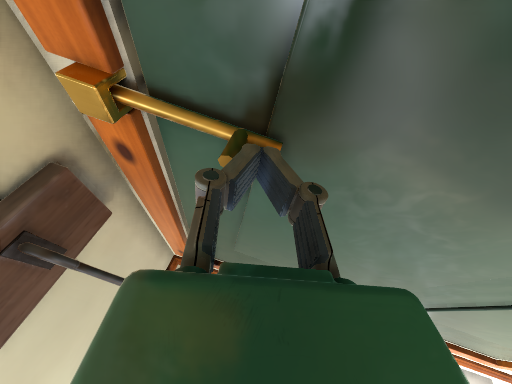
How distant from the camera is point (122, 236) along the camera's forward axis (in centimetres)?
33.0

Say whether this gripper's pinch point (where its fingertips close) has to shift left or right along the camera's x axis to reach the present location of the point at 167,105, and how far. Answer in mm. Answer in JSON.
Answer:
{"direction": "left", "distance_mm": 65}

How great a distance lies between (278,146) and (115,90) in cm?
12.3

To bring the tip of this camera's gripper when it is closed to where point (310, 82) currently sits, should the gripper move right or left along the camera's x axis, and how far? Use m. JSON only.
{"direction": "right", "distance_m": 0.028}

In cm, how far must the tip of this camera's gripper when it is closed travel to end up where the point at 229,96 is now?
5.4

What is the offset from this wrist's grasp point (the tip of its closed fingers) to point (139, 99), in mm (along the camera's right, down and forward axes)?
(-85, -49, 11)

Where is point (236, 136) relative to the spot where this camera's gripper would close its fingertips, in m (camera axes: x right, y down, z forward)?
(-0.015, -0.022, 0.006)

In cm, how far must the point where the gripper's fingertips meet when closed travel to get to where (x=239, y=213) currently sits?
15.1

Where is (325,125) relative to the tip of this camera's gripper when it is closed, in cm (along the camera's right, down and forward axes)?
(4.2, -2.6, -0.3)

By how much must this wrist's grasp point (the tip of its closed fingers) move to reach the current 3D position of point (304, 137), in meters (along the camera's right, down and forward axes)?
(0.032, -0.022, 0.008)

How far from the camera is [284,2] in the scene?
0.288 feet

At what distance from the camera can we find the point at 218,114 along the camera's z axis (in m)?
0.147

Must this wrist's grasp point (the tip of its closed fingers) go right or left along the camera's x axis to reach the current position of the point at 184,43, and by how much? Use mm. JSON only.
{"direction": "left", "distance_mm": 44}

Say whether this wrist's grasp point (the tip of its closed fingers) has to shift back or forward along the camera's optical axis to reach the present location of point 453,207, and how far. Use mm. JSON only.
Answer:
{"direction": "forward", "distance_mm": 19}

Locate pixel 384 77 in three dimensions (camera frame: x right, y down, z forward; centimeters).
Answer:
(6.3, -5.6, 9.4)

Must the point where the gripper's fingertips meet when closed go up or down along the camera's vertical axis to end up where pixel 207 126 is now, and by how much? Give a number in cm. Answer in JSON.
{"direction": "up", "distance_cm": 3.0}

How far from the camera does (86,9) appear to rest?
102mm

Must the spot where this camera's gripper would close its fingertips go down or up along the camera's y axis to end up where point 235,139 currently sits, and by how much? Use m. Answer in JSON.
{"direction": "up", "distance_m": 0.019}
